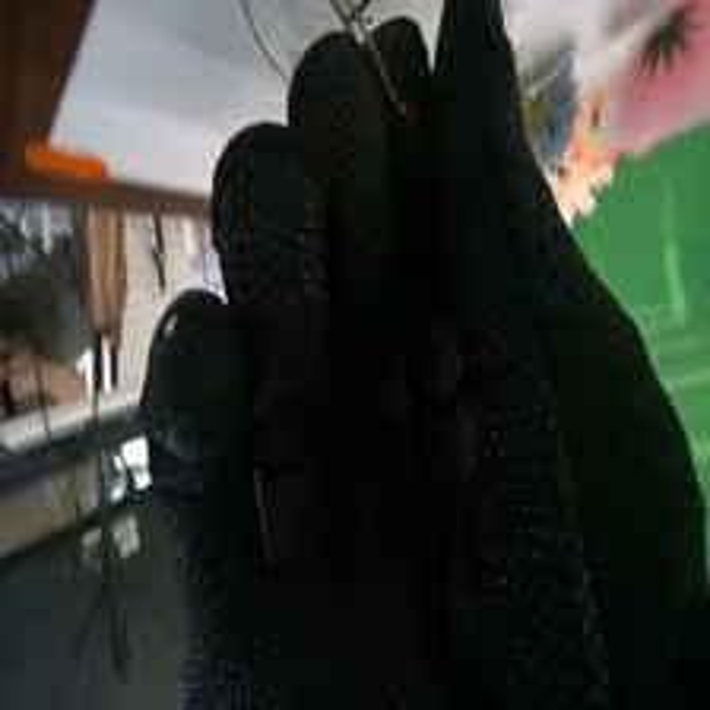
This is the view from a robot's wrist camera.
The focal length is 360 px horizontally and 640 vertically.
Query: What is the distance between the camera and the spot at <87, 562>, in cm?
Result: It's 51.3cm away.
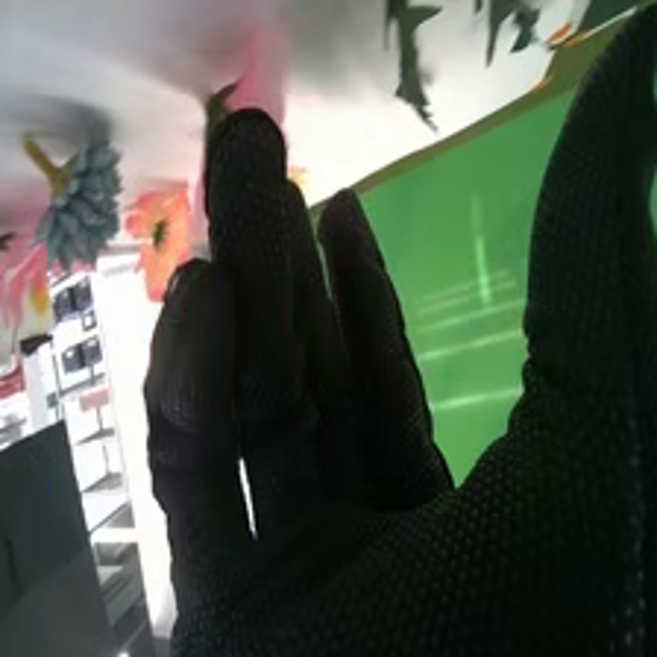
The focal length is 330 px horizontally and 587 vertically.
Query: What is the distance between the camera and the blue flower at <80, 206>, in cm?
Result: It's 11.5cm away.
